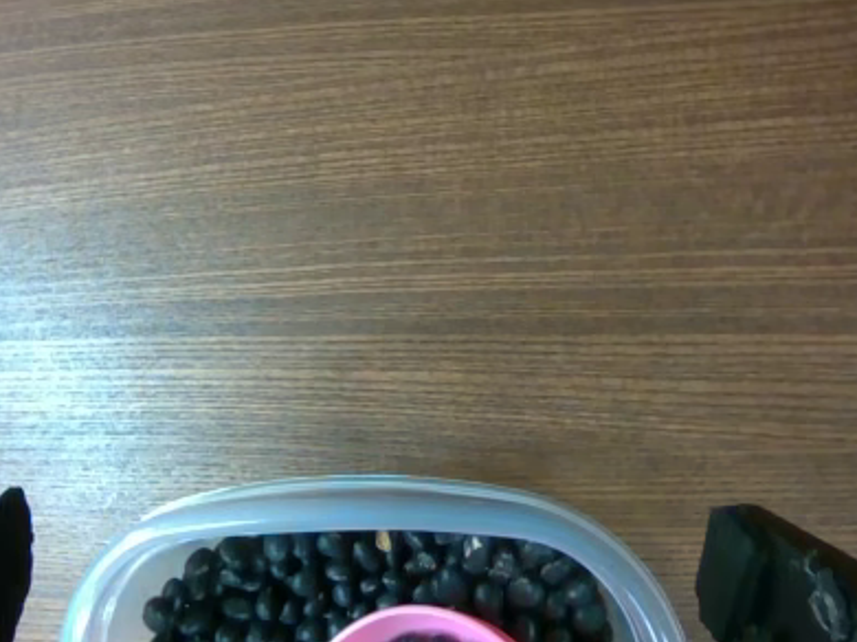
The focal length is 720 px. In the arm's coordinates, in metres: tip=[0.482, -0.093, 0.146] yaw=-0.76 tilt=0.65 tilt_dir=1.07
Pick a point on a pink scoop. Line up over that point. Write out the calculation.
Pink scoop: at (425, 621)
Going straight down, the gripper lands at: (444, 481)
Error right in the picture: about -0.008 m
Error up in the picture: about -0.039 m
Picture right, in the arm's axes = (cos(yaw), sin(yaw)) = (cos(-0.76), sin(-0.76)) = (0.725, -0.689)
Picture up, in the arm's axes = (-sin(yaw), cos(yaw)) = (0.689, 0.725)
Move = error right * picture right + error up * picture up = -0.008 * (0.725, -0.689) + (-0.039) * (0.689, 0.725) = (-0.033, -0.023) m
New position = tip + move = (0.482, -0.093) + (-0.033, -0.023) = (0.449, -0.116) m
Length of the move = sqrt((-0.033)^2 + (-0.023)^2) = 0.040 m
Lined up already (within 0.02 m)? 0.040 >= 0.02, so no
